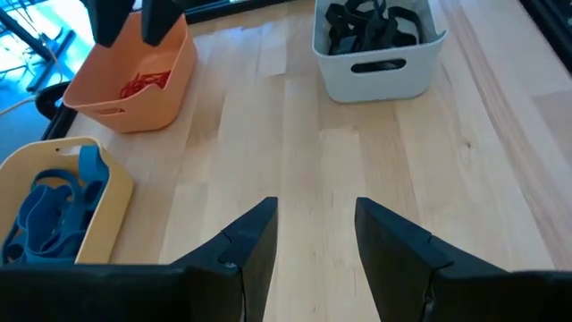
Query: I'd like the distance from the camera to point (218, 76). Reply in plain English.
Result: The z-distance from the camera to point (218, 76) is 46.4 centimeters.
Query: Kindly provide the distance between point (237, 176) and point (188, 43). Reply in plain English.
Result: The direct distance between point (237, 176) and point (188, 43) works out to 25.2 centimeters.
Query: Give me the depth of point (401, 305). Reply in plain English.
Result: Relative to the camera, point (401, 305) sits at a depth of 7.1 centimeters.
Query: Between point (401, 305) and point (445, 72), what's the distance? Reply in plain English.
Result: Point (445, 72) lies at a distance from point (401, 305) of about 36.6 centimeters.
Query: Checking: how far is point (188, 43) from my camera right now? Reply in plain English.
Result: The camera sees point (188, 43) at a depth of 45.9 centimeters.
Query: the depth at point (445, 72)? Reply in plain English.
Result: Seen from the camera, point (445, 72) lies at a depth of 36.0 centimeters.
Query: what is distance of point (183, 35) to the camera
Reply in plain English.
Result: The distance from the camera to point (183, 35) is 48.5 centimeters.
